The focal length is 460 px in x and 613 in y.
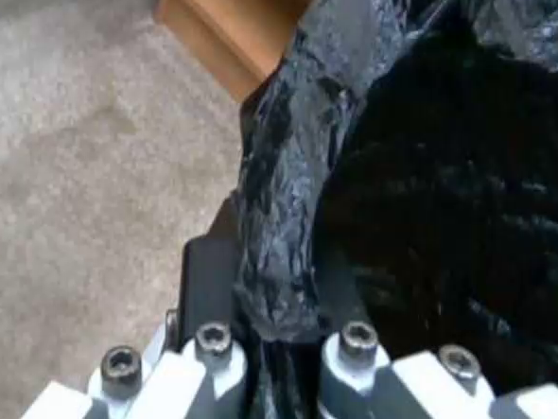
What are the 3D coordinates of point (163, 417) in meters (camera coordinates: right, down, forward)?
(-0.019, 0.026, 0.074)

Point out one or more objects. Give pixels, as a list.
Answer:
- black bag [479, 128]

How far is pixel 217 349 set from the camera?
9.2cm

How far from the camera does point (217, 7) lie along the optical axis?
771 mm

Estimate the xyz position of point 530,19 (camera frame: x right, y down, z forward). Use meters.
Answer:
(0.076, -0.044, 0.155)

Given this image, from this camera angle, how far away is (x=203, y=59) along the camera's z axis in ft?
2.56

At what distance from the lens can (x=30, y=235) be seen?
446 mm

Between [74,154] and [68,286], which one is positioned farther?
[74,154]

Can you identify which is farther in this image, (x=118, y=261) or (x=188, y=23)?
(x=188, y=23)

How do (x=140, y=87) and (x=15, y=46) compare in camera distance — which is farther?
(x=140, y=87)

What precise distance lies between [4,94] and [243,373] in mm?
550

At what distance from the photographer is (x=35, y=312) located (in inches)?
16.13

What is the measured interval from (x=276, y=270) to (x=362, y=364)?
0.02 m

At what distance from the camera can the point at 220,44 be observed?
0.76 m

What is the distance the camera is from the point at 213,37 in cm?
76.2

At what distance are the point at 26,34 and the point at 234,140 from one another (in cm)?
31.5

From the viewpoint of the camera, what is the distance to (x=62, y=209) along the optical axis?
1.587 ft

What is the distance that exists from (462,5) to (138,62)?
619 millimetres
